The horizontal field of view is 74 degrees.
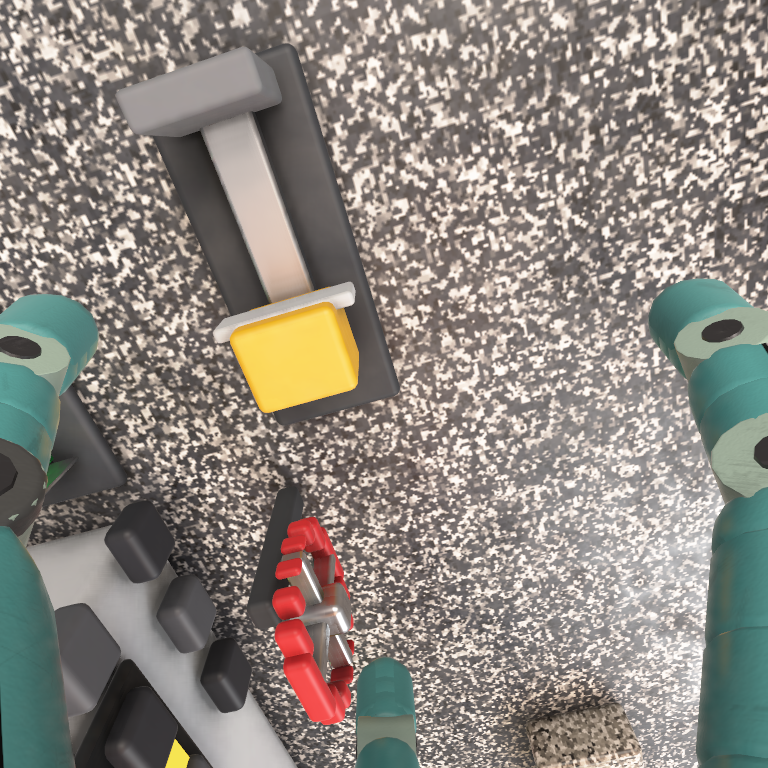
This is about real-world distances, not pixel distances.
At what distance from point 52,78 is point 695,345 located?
1.352 feet

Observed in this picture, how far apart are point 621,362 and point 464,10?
0.286 meters

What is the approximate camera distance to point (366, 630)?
1.824 ft

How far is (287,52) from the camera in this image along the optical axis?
0.318 m

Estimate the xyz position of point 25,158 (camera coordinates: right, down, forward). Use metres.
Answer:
(-0.249, -0.157, 0.351)

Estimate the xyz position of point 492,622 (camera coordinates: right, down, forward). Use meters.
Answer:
(0.119, 0.262, 0.556)

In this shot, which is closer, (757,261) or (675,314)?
(675,314)

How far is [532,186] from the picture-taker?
1.206 ft

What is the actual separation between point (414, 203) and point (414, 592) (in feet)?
1.274

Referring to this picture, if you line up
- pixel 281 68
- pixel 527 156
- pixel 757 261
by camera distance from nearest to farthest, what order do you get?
pixel 281 68 → pixel 527 156 → pixel 757 261

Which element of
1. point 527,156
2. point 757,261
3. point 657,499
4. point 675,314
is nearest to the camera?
point 675,314

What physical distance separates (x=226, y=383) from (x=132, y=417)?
0.091 metres

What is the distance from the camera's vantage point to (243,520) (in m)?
0.488

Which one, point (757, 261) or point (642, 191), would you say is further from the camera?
point (757, 261)

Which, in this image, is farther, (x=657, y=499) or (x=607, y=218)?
(x=657, y=499)

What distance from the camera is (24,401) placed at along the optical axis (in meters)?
0.081

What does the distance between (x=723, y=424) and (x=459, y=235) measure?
1.068 ft

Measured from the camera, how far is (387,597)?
536 millimetres

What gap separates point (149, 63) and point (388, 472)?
1.177ft

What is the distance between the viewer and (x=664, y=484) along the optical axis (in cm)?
48.3

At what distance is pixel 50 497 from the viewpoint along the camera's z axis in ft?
1.490

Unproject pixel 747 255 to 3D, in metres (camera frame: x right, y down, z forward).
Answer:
(0.282, -0.100, 0.393)

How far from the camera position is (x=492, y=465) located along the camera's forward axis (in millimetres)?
469
